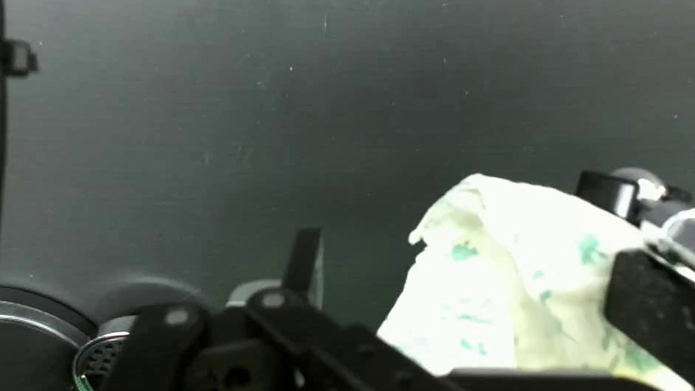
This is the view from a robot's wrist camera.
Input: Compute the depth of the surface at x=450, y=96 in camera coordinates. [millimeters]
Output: 290
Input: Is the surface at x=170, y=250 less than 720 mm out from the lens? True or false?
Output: True.
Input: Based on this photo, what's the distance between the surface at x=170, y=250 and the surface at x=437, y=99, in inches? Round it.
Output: 7
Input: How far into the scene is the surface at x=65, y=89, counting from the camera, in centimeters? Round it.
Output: 29
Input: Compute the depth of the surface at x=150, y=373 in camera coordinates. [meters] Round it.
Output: 0.09
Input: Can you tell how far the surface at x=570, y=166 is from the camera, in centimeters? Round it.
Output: 31
